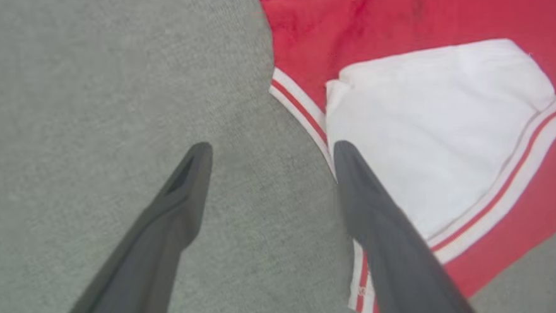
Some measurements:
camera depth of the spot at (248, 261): 7.7 inches
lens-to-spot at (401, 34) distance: 7.6 inches
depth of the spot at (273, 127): 7.8 inches
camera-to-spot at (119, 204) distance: 7.8 inches
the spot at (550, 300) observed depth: 8.0 inches
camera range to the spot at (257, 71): 7.8 inches
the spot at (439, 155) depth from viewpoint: 7.2 inches
